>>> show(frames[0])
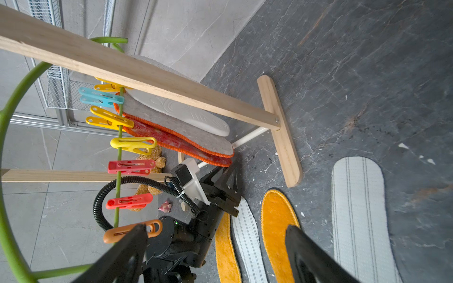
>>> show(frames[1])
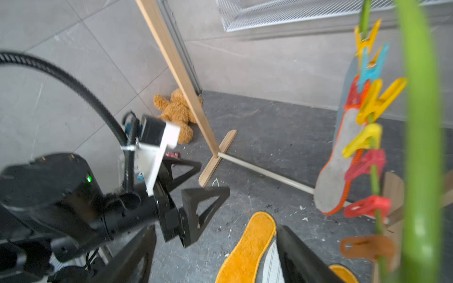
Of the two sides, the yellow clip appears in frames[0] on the left.
